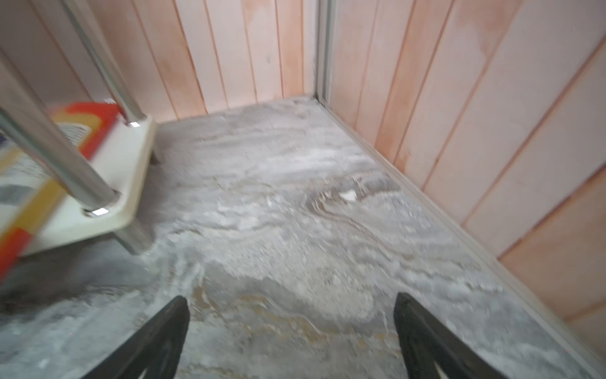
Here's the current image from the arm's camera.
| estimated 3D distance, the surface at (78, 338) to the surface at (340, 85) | 20.6 inches |
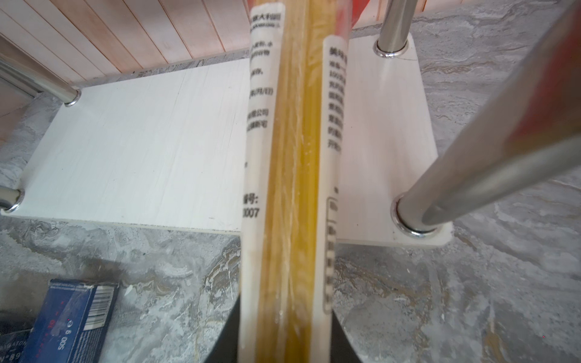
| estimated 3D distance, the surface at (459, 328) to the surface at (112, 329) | 13.6 inches |
